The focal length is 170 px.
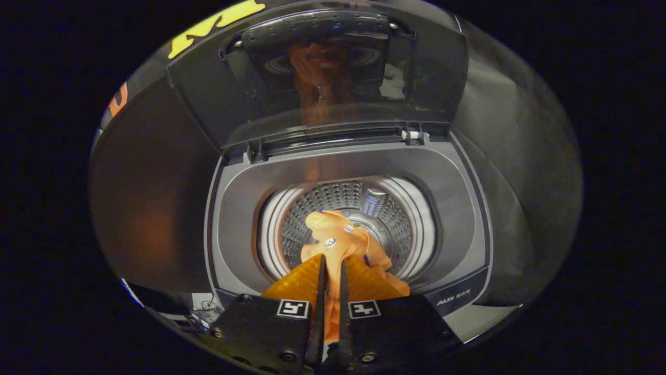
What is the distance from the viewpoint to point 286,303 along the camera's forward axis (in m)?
0.067

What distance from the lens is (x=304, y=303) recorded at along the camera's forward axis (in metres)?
0.069

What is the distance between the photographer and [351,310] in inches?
2.55

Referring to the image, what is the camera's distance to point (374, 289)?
0.093m

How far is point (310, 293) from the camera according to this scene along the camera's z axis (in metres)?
0.088

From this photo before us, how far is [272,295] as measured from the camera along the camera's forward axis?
3.19 inches

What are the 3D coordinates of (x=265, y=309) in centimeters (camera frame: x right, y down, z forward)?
(-3.5, 6.5, 5.9)

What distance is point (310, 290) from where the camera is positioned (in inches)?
3.59

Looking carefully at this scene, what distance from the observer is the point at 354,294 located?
88 mm
